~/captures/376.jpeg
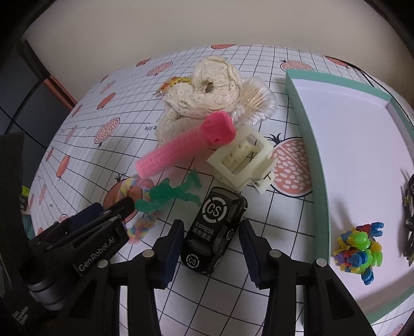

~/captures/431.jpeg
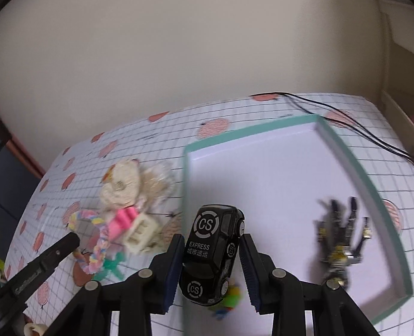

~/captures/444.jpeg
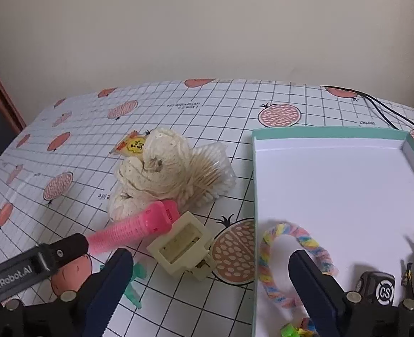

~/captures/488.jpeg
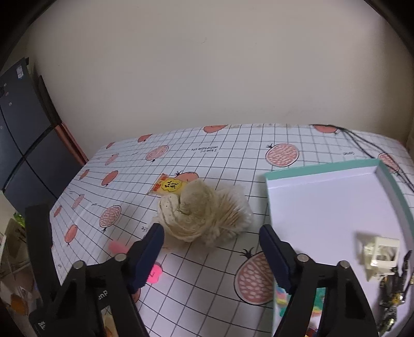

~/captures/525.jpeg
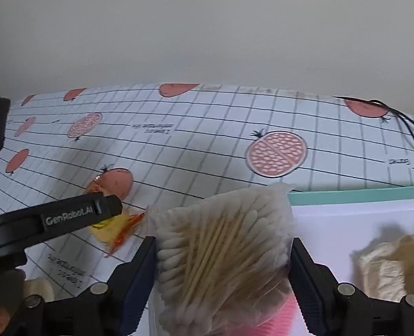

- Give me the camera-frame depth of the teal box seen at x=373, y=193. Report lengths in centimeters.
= 16.9
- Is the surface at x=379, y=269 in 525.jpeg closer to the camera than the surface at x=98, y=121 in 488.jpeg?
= yep
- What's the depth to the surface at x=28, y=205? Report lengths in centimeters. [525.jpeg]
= 28.9
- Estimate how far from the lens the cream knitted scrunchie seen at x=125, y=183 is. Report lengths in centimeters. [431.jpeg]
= 25.0
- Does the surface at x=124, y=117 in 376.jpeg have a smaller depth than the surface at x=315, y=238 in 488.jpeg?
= nope
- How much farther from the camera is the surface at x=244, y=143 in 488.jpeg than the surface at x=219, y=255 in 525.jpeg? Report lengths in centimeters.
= 22.5
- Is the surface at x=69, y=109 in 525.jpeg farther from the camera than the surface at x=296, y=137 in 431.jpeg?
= yep
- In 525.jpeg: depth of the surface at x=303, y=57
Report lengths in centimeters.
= 31.7
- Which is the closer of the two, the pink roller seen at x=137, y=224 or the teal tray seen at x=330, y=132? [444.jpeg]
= pink roller
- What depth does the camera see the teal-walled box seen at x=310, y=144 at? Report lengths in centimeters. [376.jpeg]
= 11.8
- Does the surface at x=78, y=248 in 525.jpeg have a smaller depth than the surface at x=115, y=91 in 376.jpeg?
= yep
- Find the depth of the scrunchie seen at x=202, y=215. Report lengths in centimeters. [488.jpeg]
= 17.8
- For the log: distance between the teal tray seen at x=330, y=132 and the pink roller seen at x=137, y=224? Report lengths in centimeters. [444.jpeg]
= 23.7
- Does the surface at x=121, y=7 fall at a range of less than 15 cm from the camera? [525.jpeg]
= nope
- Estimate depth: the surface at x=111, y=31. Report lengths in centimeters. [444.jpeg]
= 48.7
